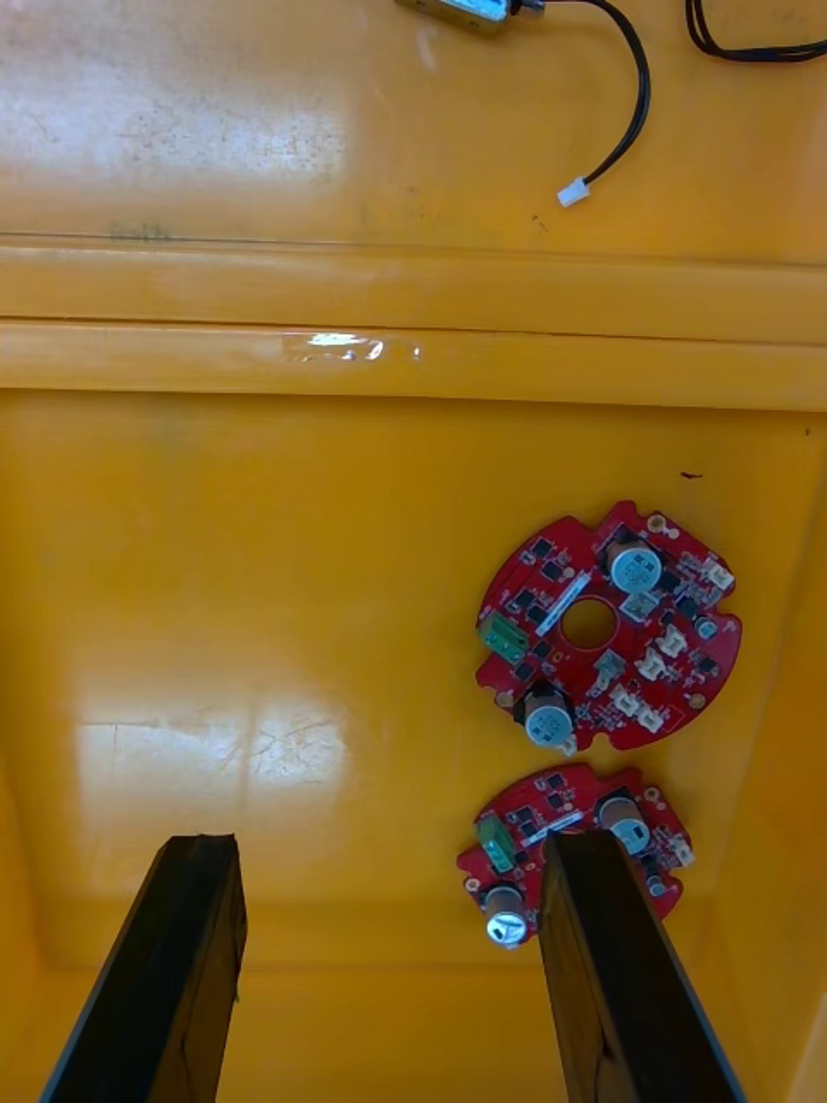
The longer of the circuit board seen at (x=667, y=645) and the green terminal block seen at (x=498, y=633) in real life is the circuit board.
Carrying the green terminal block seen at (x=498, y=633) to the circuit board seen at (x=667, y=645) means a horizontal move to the right in the frame.
